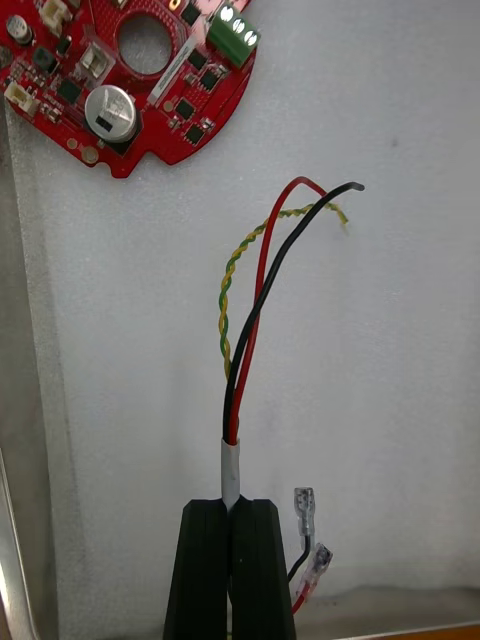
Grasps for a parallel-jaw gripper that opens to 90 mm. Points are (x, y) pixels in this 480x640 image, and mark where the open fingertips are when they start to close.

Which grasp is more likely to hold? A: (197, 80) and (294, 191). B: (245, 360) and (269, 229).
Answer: B

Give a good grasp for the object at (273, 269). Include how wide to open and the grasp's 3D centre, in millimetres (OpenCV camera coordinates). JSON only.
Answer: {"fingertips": [[235, 264], [286, 310]], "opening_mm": 27, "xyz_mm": [12, -12, 155]}

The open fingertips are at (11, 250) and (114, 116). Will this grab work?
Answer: No

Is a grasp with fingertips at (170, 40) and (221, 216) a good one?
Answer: No

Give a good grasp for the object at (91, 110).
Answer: [[68, 147], [162, 91]]

